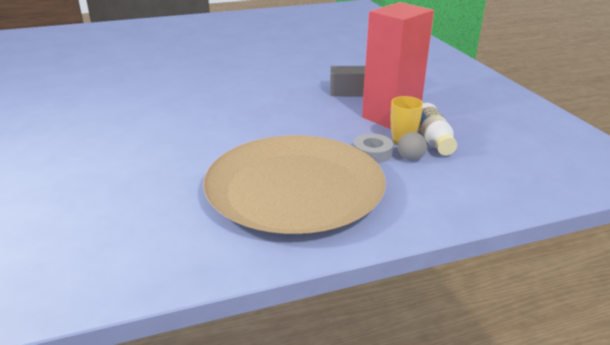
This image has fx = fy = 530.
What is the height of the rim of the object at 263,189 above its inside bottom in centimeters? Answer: 2 cm
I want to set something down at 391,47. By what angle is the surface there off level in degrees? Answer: 90 deg
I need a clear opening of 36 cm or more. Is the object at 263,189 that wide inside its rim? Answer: Nope
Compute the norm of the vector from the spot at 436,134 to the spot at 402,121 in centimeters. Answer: 6 cm
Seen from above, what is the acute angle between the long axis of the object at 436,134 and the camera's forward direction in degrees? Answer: 7 deg
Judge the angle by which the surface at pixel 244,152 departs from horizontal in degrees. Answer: 33 deg
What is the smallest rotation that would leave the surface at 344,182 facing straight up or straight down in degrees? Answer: 0 deg
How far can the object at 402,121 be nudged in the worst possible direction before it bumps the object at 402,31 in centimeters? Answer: 2 cm
